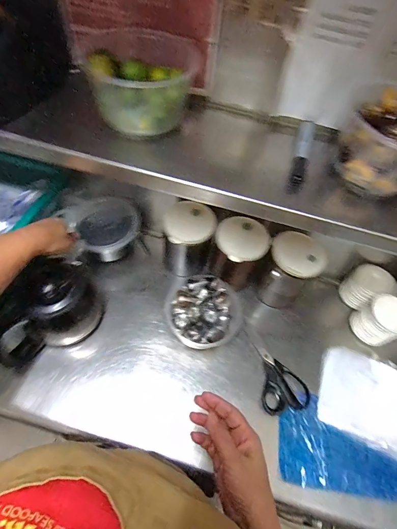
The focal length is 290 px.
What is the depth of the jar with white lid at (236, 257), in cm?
60.0
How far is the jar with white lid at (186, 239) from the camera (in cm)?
62.5
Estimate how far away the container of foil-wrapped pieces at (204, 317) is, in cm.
56.3
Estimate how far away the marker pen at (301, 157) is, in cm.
38.9
